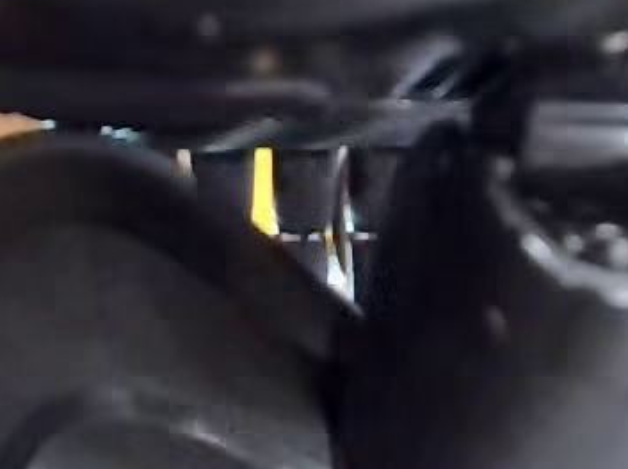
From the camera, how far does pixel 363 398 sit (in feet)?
0.239

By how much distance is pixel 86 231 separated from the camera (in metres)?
0.081

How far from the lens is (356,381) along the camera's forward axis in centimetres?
7.5

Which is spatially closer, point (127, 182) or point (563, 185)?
point (563, 185)

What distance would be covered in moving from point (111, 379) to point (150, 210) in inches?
1.28

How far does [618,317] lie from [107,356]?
0.246 feet

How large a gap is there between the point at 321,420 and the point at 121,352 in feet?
0.121

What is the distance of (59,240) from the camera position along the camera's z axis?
0.082 meters

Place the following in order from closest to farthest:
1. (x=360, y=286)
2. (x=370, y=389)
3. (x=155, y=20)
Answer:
1. (x=155, y=20)
2. (x=370, y=389)
3. (x=360, y=286)

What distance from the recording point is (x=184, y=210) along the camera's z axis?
0.081m

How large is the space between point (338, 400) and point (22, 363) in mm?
55

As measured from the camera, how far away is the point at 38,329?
85mm

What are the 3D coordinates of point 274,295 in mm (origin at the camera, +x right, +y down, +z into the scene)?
(-7, 10, 87)

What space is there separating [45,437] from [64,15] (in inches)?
3.04

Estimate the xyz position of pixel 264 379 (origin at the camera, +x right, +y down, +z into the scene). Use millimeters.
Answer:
(-9, 26, 92)

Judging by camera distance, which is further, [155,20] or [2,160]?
[2,160]

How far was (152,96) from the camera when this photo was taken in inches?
2.22

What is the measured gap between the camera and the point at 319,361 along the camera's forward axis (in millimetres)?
89

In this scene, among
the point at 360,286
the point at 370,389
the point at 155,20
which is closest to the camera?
the point at 155,20

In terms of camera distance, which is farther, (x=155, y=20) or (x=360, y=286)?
(x=360, y=286)

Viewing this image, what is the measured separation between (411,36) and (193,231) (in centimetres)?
4.5

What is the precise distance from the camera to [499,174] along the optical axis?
0.180ft

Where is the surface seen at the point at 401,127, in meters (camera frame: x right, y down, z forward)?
(0.010, -0.013, 0.067)
